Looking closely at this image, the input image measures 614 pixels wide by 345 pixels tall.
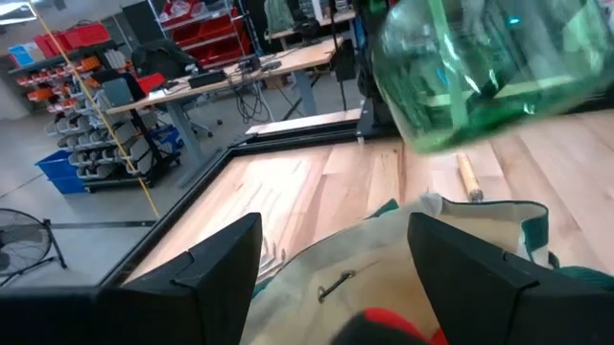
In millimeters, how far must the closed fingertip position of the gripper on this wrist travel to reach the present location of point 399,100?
85

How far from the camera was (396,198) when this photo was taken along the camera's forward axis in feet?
1.432

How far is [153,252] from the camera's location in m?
0.486

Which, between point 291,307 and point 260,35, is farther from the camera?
point 260,35

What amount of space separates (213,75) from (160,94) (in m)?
0.508

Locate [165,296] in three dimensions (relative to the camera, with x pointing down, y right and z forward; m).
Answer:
(0.021, -0.025, 0.053)

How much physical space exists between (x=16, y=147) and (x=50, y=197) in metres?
1.533

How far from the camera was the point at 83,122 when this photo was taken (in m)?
2.505

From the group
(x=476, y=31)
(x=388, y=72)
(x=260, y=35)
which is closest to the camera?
(x=476, y=31)

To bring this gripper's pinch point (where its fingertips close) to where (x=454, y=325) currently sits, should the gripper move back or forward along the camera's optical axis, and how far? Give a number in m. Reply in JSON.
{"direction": "back", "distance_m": 0.029}

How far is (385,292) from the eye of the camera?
19.2cm

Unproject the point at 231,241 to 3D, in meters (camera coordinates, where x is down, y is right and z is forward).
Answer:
(0.017, -0.020, 0.082)

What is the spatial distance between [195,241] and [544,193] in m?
0.480

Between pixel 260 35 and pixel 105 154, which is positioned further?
pixel 260 35

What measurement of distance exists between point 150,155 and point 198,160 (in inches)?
16.52

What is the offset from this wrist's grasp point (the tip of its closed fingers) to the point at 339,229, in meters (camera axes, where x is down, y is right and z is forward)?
(0.054, 0.029, 0.306)

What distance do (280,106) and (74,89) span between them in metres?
1.829

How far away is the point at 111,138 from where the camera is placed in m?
2.498

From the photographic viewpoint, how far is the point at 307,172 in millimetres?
570

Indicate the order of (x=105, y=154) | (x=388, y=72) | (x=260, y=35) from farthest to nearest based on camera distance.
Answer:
1. (x=260, y=35)
2. (x=105, y=154)
3. (x=388, y=72)

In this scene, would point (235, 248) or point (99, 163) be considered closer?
point (235, 248)

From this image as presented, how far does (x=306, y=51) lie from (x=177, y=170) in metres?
1.677

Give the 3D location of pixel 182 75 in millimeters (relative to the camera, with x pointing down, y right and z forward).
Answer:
(-1097, -1388, 3385)

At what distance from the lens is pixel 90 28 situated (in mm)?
2321

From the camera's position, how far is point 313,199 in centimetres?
49.3

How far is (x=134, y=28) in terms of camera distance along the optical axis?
439.2 centimetres

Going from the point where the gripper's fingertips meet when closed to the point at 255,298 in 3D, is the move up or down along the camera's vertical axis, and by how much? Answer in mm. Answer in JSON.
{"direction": "down", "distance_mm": 47}
